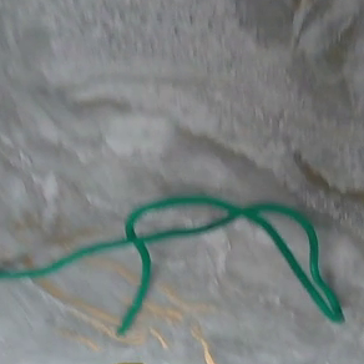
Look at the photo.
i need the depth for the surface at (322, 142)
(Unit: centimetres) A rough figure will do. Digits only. 16
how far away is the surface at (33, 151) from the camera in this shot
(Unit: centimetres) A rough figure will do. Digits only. 18
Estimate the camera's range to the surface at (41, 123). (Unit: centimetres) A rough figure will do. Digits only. 18
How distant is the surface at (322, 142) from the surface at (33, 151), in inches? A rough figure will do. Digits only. 4
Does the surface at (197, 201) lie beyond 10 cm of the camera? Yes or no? Yes
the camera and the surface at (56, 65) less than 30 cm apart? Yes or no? Yes
